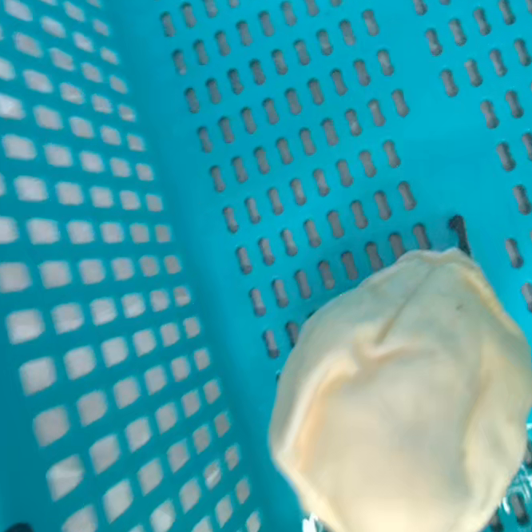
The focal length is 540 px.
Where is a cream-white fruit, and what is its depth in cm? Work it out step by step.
Pixel: (405, 398)
Edges: (295, 489), (525, 338)
Apparent size = √((525 − 295)² + (489 − 338)²) = 275 px
Actual size ≈ 7.0 cm
Distance = focal length × actual size ÷ apparent size = 540 × 7.0 ÷ 275 = 13.7 cm
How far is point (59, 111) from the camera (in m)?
0.16
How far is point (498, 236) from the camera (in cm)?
18.8
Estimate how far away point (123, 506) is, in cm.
12.9
